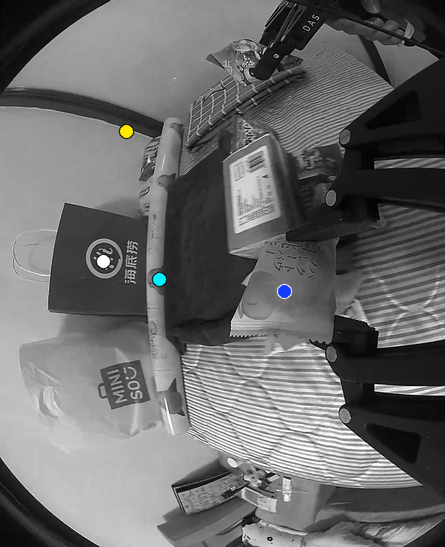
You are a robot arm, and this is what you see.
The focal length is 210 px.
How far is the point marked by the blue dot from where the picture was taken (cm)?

9.8 centimeters.

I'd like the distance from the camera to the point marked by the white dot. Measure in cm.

36.4 centimeters.

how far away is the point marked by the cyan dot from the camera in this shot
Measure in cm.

39.8 centimeters.

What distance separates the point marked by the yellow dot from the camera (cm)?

56.6 centimeters.

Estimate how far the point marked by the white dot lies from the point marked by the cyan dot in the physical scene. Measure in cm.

12.9 centimeters.

